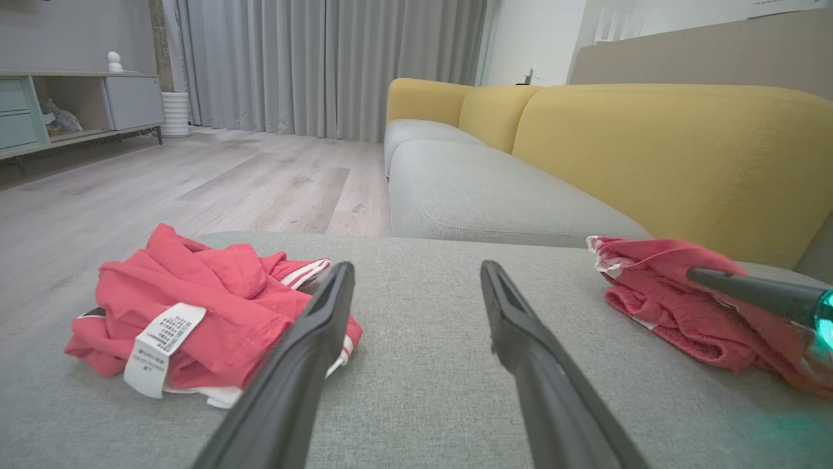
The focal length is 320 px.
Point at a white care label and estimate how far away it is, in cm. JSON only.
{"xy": [160, 339], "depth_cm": 18.3}
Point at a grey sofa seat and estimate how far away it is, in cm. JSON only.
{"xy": [470, 194], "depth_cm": 72.8}
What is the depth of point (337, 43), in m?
3.100
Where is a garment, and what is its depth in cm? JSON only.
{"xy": [718, 327], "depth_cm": 25.0}
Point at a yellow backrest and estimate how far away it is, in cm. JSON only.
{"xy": [704, 157], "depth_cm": 65.3}
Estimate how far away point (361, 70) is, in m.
3.227
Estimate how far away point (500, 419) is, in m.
0.200
